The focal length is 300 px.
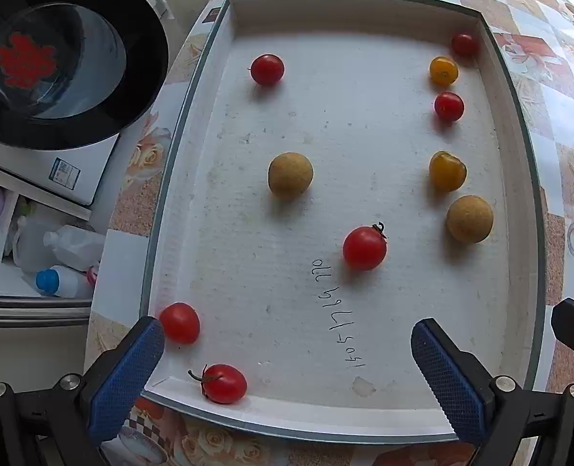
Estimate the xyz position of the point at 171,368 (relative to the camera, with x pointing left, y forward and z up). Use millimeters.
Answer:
(71, 160, -84)

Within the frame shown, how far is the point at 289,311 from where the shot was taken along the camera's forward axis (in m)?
0.157

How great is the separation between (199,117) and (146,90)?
472 mm

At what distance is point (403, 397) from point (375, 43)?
0.243m

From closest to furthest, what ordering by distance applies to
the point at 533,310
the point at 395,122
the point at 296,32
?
1. the point at 533,310
2. the point at 395,122
3. the point at 296,32

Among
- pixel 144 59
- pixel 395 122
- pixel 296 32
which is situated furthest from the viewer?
pixel 144 59

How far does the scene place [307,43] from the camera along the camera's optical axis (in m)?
0.196

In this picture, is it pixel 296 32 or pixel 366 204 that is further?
pixel 296 32

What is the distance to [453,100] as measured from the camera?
152 mm

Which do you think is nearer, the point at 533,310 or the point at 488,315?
the point at 533,310

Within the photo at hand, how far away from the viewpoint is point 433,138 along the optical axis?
16.7 cm

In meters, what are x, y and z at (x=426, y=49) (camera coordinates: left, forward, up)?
(-0.109, 0.183, 0.144)

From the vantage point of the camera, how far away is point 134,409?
0.156 meters

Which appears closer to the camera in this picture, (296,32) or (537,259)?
(537,259)

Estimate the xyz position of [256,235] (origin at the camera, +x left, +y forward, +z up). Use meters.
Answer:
(0.017, 0.169, -0.002)

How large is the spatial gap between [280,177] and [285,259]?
0.045 metres

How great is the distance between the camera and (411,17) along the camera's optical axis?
17.7 cm

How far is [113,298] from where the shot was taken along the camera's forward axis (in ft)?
0.583

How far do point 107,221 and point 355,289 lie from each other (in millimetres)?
892

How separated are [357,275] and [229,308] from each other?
73 mm

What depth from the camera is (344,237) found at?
161mm

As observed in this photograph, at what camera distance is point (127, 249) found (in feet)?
0.605

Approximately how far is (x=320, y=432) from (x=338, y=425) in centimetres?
1.6
